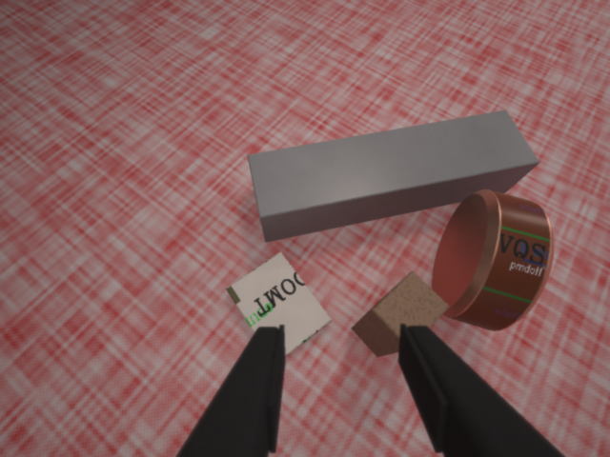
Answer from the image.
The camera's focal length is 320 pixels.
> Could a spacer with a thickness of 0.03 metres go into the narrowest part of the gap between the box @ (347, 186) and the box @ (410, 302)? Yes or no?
yes
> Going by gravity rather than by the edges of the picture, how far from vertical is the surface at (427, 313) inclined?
90 deg
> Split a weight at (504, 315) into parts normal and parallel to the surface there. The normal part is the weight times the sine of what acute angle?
23 deg
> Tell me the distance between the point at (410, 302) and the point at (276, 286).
0.10 metres
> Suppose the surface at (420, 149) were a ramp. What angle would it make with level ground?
0 deg
